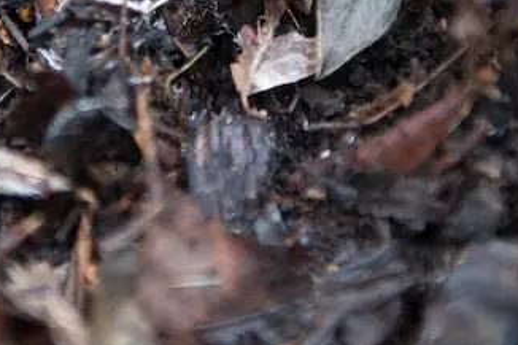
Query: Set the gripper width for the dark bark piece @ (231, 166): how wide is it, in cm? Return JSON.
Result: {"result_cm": 1.5}
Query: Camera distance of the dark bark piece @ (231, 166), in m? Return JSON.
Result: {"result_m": 0.215}
